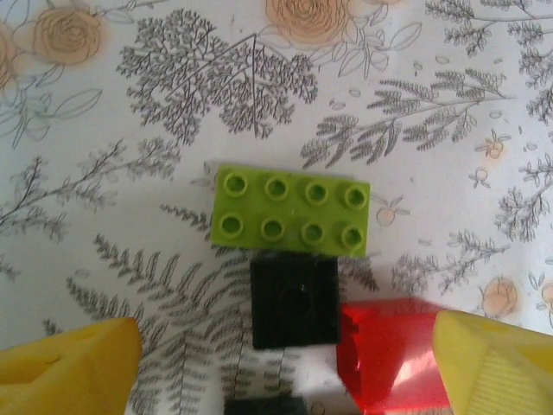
Which side of the red brick at (389, 354) are the gripper jaws on in the image, right or left?
1. left
2. right
1
Which horizontal direction does the red brick at (389, 354) take toward the lime oblong brick at (291, 210) in this image, right or left?
1. right
2. left
2
Which direction, right or left, would a robot push the red brick at (389, 354) to get it to the black square brick at (294, 299)?
1. right
2. left
2
Quick one: down or up in the image to get the gripper lined up with the red brick at (389, 354)?
1. down
2. up
1
